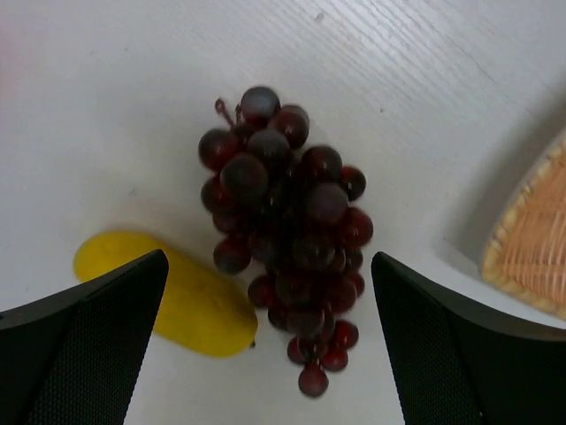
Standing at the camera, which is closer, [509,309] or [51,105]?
[51,105]

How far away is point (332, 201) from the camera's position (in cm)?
16.4

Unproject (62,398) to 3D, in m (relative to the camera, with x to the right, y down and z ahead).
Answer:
(-0.052, 0.042, 0.080)

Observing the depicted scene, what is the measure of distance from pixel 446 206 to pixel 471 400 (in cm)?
15.7

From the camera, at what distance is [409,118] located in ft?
0.623

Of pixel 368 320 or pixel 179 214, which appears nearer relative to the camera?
pixel 179 214

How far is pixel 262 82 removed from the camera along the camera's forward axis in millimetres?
185

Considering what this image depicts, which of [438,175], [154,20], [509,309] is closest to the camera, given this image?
[154,20]

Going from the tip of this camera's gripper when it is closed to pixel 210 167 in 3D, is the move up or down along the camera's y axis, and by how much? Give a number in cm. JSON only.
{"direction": "up", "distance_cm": 4.3}

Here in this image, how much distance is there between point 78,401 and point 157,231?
0.144m

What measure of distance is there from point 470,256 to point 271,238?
0.134 meters

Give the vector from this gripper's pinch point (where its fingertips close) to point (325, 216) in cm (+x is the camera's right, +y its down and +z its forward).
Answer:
(2.6, -1.7, 1.6)

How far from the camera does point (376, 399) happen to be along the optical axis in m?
0.275

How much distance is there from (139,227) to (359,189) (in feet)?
0.457

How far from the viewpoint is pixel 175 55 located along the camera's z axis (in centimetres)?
18.1

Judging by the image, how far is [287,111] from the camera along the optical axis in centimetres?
17.7

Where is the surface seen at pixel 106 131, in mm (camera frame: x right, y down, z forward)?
(-102, -50, 198)

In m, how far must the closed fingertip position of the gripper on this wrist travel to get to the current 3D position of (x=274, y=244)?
0.031

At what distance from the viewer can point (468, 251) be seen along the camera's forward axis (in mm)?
221

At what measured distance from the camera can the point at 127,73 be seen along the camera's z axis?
18.5 centimetres

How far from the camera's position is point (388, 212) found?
0.695ft

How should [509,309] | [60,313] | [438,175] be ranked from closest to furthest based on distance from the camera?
1. [60,313]
2. [438,175]
3. [509,309]

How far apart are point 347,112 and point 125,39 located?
0.123 meters

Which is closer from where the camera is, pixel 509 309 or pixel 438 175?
pixel 438 175

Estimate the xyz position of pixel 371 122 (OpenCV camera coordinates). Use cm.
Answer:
(4.9, -5.3, 19.1)

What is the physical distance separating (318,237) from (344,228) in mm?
16

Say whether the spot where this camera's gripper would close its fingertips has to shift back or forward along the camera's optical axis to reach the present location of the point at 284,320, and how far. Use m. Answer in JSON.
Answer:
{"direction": "forward", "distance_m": 0.048}
